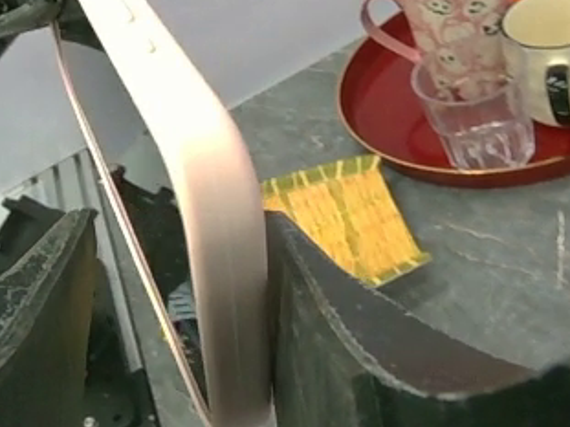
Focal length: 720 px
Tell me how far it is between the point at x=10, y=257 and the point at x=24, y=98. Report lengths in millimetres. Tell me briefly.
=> roughly 348 millimeters
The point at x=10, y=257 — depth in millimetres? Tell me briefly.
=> The depth is 501 millimeters.
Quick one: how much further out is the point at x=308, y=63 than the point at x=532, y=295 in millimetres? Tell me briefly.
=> 379 millimeters more distance.
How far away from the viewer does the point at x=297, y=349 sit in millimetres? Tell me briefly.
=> The depth is 96 millimeters.
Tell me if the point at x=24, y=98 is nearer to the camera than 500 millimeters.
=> No.
